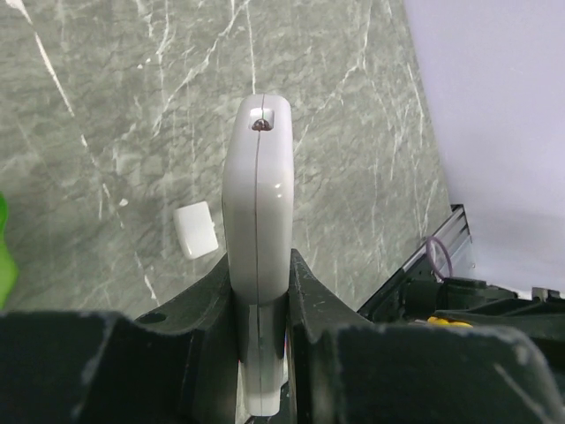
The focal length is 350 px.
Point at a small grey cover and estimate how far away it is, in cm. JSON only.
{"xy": [195, 230], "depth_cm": 32.5}
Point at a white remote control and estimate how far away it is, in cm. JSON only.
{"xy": [257, 199], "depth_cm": 7.7}
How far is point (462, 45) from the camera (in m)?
0.613
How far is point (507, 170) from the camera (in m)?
0.646
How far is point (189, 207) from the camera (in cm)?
32.2
